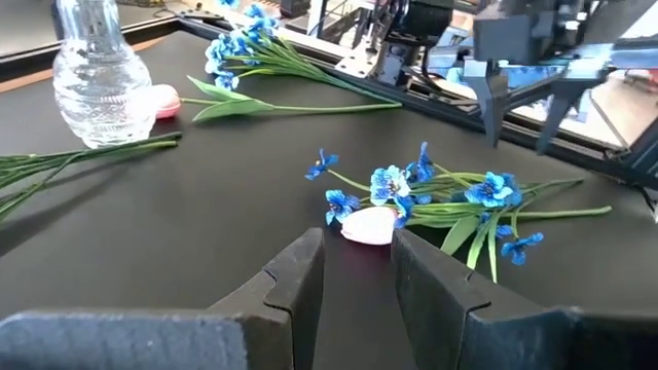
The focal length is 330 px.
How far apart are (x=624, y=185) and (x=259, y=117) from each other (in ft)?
1.644

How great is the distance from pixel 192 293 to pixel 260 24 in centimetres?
41.5

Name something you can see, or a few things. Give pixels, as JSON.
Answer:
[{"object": "clear vase", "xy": [98, 82]}]

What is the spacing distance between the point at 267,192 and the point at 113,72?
0.509 ft

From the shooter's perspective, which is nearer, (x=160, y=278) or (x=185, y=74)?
(x=160, y=278)

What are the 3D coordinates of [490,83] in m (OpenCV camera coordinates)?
(0.146, -0.095, 0.302)

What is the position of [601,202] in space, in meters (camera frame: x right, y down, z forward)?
(0.335, 0.019, 0.407)

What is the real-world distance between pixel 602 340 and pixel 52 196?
0.323 meters

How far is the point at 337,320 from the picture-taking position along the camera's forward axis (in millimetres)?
221

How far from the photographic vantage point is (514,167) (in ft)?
1.411

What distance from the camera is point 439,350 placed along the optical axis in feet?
0.234

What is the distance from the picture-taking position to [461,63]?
31.0 centimetres

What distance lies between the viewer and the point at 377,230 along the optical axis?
10.17 inches

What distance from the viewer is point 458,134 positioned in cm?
47.2

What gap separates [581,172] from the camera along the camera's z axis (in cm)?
45.8

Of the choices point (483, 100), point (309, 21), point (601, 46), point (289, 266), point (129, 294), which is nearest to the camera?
point (289, 266)

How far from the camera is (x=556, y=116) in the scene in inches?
11.04

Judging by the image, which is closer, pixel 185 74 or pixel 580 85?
pixel 580 85
